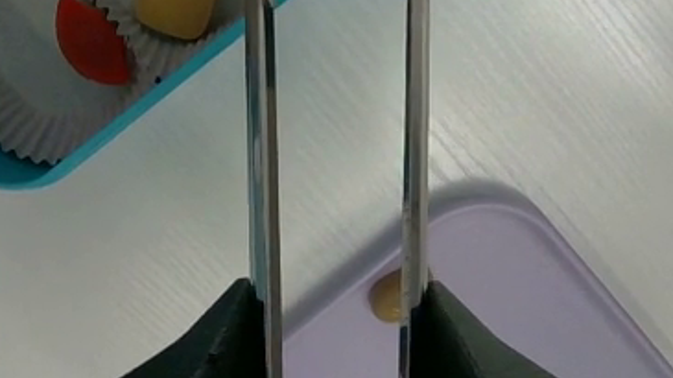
Query: how much to nudge the hand left or right for the lilac tray at (x=496, y=251)
Answer in millimetres. Count left as positive.
Result: -61
Query: How far should I advance the hand so its fingertips are level with the lilac tray at (x=496, y=251)? Answer in millimetres.
Result: 88
